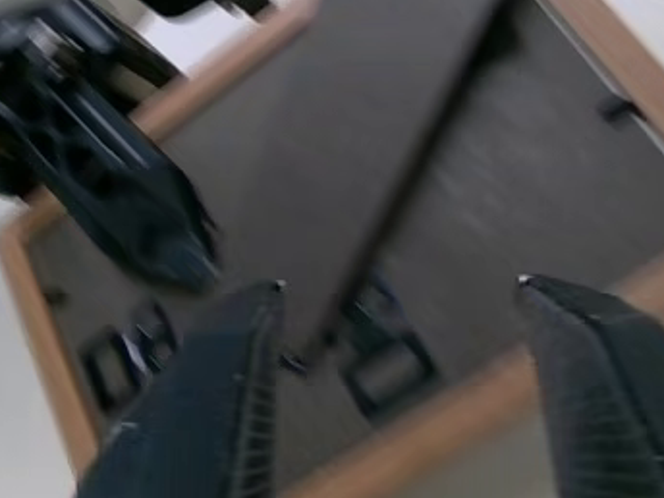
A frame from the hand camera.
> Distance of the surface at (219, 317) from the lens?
Approximately 83 mm
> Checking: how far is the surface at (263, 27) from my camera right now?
Approximately 220 mm
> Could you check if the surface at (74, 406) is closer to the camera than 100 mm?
No
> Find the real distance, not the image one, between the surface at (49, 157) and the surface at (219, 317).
Approximately 138 mm
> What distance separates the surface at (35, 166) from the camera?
Approximately 208 mm
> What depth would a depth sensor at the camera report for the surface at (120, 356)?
Approximately 204 mm
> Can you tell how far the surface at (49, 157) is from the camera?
Approximately 201 mm
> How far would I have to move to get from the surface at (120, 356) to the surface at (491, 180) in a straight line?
Approximately 107 mm
